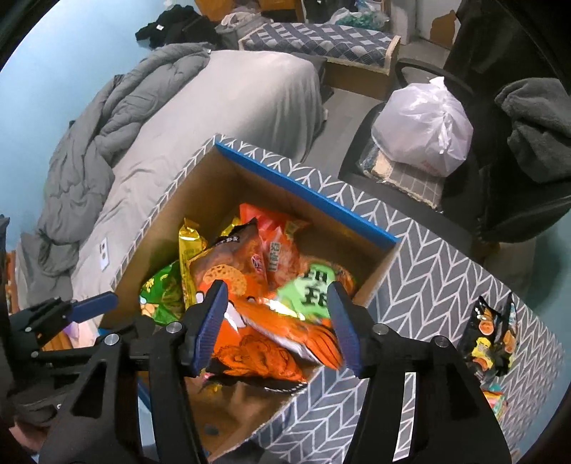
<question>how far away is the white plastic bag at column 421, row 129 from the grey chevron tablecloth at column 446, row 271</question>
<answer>32.9cm.</answer>
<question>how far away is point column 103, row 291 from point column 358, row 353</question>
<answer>99.8cm.</answer>
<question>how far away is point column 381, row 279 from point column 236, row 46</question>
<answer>191.6cm.</answer>
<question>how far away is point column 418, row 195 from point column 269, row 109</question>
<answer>66.6cm.</answer>
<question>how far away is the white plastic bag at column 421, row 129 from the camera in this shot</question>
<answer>37.0cm.</answer>
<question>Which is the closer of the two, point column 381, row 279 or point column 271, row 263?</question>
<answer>Point column 381, row 279.</answer>
